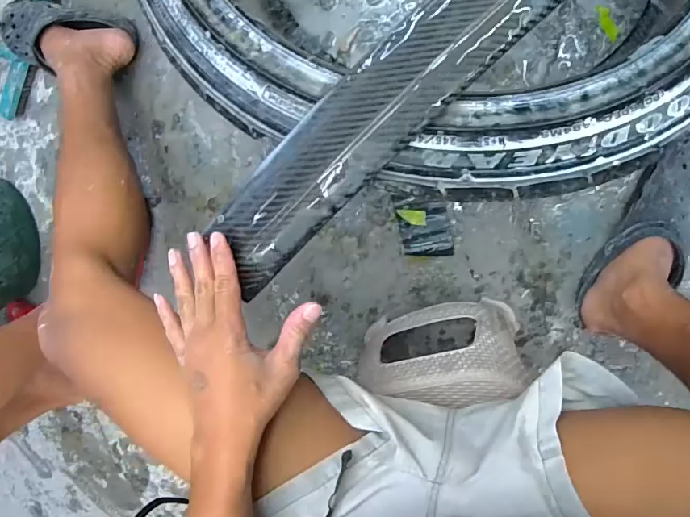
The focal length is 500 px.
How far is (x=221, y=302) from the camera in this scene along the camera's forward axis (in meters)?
0.393

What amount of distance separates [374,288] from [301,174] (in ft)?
1.072

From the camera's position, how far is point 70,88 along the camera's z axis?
559 mm

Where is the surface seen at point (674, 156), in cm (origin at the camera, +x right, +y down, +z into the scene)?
(38.9, -12.3, 48.5)

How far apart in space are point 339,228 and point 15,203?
24.74 inches

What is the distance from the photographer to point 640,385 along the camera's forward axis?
606 millimetres

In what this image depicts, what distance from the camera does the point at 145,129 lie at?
2.301ft

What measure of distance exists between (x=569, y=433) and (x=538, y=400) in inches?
1.66

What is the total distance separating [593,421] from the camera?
37.8cm

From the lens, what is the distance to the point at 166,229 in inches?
28.99

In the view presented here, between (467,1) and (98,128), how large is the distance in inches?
18.02

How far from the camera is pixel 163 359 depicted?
43.3 cm

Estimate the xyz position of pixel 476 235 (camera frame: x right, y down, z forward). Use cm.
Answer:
(17.0, -3.1, 63.0)

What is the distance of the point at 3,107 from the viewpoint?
2.373ft

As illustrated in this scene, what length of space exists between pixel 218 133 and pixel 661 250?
0.605 meters

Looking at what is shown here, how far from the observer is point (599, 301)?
535 mm

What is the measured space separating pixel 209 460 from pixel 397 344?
380 millimetres

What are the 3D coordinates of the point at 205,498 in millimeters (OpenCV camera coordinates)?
(-115, 193, 357)

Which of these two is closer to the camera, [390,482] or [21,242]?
[390,482]
